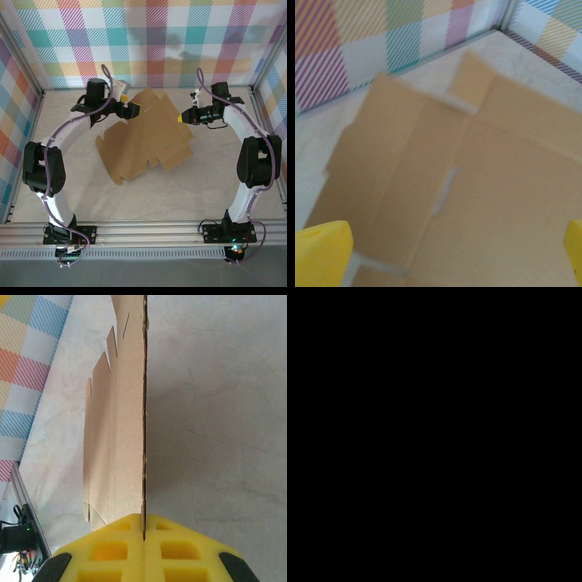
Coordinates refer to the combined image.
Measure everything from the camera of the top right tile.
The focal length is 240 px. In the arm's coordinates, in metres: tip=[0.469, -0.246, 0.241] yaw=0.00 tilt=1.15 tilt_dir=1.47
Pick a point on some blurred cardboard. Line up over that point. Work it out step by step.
Blurred cardboard: pixel (507, 191)
Where the gripper would land: (426, 281)
Offset right in the image: about 0.059 m
Offset up in the image: about 0.061 m
Image right, in the arm's axes = (cos(yaw), sin(yaw)) = (cos(0.00), sin(0.00)) = (1.000, 0.000)
Image up, in the arm's axes = (-sin(yaw), cos(yaw)) = (0.000, 1.000)
Move = offset right * image right + offset up * image up = 0.059 * (1.000, 0.000) + 0.061 * (0.000, 1.000) = (0.059, 0.061) m
Goal = tip + move = (0.469, -0.246) + (0.059, 0.061) = (0.528, -0.185) m
Distance to move = sqrt(0.059^2 + 0.061^2) = 0.085 m
Lined up to begin with (within 0.02 m)? 0.085 >= 0.02, so no
